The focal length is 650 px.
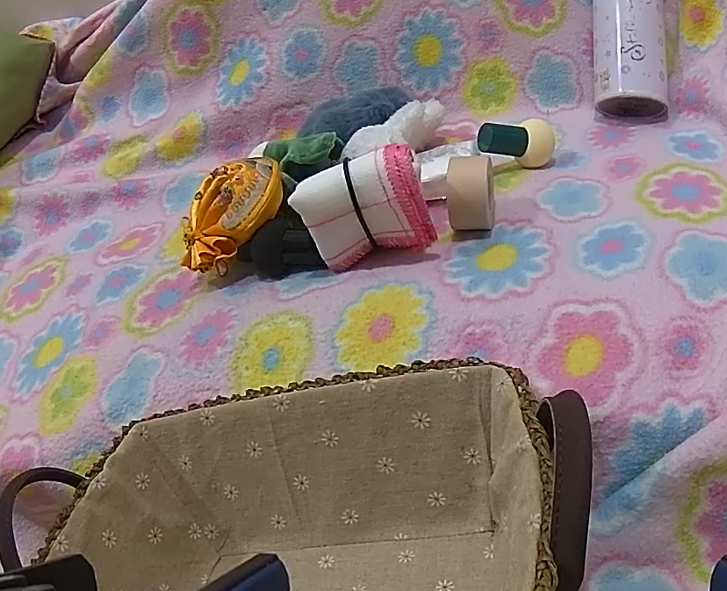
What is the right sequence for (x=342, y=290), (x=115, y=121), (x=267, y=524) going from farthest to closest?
(x=115, y=121) → (x=342, y=290) → (x=267, y=524)

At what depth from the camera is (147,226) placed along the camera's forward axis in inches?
22.89

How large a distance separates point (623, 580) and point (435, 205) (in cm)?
28.8

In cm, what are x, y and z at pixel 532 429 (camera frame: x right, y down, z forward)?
(6.8, 5.4, 25.7)

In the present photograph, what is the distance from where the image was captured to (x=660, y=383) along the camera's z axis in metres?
0.290

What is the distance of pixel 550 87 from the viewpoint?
55.2 cm

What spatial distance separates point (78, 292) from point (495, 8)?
0.427 m

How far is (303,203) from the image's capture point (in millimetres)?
390

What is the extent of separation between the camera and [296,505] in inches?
13.81

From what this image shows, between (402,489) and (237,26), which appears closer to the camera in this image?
(402,489)

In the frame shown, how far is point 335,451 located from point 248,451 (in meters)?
0.051

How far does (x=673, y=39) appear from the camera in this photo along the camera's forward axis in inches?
19.59

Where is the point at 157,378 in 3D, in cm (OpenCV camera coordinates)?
(-12.7, 4.6, 38.8)

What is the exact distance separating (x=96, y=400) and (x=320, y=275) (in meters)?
0.167

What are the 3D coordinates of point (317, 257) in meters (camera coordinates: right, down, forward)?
(-0.031, -0.025, 0.433)

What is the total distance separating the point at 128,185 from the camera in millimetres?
614

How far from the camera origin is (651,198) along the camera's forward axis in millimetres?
399

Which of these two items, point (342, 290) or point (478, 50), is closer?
point (342, 290)

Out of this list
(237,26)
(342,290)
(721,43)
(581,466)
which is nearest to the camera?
(581,466)

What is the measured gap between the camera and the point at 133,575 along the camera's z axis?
0.313 meters

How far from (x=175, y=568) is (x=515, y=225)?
296 mm

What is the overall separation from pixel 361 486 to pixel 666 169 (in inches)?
11.83
